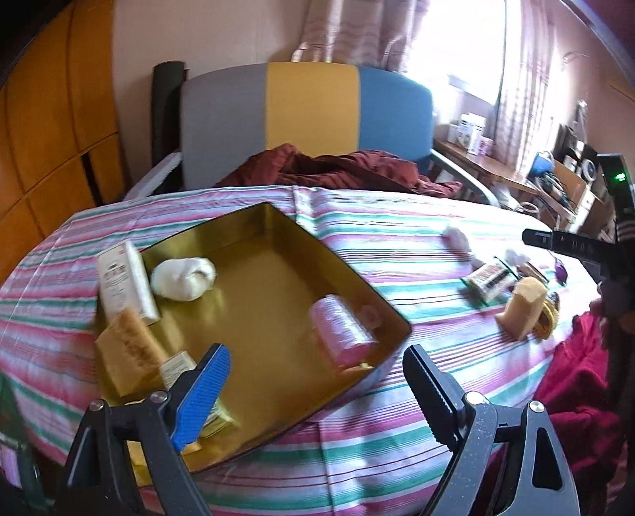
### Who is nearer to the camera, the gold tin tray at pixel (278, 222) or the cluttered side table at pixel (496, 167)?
the gold tin tray

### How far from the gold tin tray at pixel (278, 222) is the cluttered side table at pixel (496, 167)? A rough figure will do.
around 1311 millimeters

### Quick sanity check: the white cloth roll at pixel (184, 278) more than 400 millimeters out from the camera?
nope

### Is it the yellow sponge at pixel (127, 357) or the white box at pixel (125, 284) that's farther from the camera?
the white box

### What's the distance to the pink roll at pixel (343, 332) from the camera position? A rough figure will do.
around 204 millimeters

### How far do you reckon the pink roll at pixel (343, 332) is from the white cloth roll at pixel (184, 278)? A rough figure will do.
around 186 millimeters

